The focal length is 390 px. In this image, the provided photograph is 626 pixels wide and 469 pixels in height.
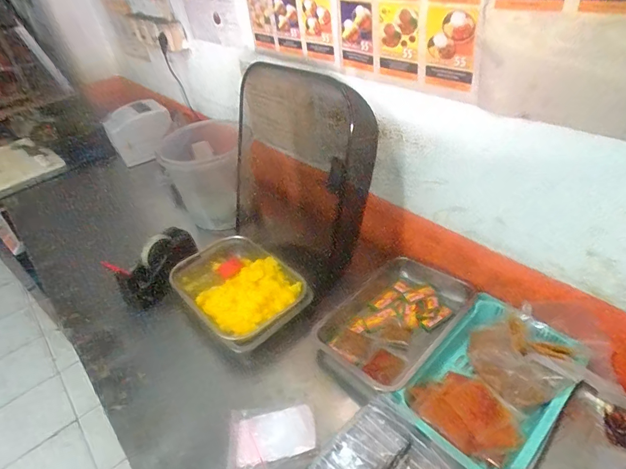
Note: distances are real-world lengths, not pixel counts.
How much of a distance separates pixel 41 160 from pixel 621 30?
5.612 feet

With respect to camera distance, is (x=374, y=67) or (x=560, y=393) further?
(x=374, y=67)

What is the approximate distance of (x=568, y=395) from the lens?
603 mm

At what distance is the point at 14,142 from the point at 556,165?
6.522 ft

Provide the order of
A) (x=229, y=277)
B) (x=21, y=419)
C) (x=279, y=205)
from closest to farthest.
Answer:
(x=229, y=277) < (x=279, y=205) < (x=21, y=419)

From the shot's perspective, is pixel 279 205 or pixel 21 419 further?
pixel 21 419

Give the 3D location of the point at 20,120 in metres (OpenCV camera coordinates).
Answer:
(-1.177, -0.457, 1.567)

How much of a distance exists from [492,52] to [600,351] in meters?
0.486

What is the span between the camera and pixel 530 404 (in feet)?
2.002

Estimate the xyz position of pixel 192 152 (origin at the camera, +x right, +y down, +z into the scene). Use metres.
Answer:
(-0.357, -0.244, 1.153)

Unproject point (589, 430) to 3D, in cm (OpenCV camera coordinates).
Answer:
(41.8, 29.8, 59.0)

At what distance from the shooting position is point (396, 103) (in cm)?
69.8

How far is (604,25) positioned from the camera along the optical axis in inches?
17.29

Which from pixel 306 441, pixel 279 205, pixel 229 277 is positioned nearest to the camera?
pixel 306 441

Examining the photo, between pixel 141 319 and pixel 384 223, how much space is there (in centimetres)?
57.9

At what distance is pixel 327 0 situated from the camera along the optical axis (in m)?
0.705

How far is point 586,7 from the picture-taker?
43.9cm

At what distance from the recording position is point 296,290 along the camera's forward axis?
83.7 cm

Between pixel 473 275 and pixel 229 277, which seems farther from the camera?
pixel 229 277

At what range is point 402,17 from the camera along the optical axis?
611 millimetres

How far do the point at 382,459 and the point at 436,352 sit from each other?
0.674ft

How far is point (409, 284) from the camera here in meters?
0.852

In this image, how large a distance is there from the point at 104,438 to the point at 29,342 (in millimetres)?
752
